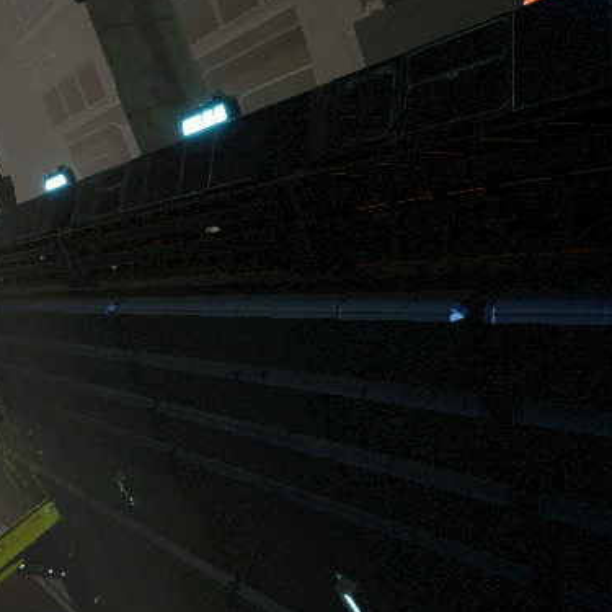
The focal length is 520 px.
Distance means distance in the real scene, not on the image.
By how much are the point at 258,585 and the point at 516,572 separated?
225 inches

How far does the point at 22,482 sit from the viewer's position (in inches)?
724

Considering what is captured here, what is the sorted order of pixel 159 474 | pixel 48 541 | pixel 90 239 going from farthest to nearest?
pixel 48 541
pixel 159 474
pixel 90 239

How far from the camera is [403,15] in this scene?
546 inches

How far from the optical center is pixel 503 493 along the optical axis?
5451 mm

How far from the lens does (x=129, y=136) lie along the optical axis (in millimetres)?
29502

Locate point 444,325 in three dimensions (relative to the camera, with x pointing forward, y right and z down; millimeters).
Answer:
(4796, 1144, 131)

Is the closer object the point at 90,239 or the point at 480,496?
the point at 480,496

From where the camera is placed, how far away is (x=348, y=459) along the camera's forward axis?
6.52m

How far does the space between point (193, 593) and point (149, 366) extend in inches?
250

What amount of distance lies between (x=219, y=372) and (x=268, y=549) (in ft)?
11.9

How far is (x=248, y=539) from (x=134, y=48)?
9.68 m

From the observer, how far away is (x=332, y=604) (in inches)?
345

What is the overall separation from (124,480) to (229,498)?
4302 millimetres

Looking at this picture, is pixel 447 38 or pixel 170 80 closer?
pixel 447 38

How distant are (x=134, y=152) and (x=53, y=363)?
22.2 m

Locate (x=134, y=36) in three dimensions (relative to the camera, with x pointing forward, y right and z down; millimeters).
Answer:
(9919, -3588, -5649)

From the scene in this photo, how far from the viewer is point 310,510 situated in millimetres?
7468

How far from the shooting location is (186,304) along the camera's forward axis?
7.27 m

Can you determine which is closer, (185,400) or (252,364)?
(252,364)

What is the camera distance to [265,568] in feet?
31.6

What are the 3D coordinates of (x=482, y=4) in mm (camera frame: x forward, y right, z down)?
(12779, 4247, -7448)

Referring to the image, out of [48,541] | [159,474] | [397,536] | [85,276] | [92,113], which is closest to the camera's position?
[397,536]
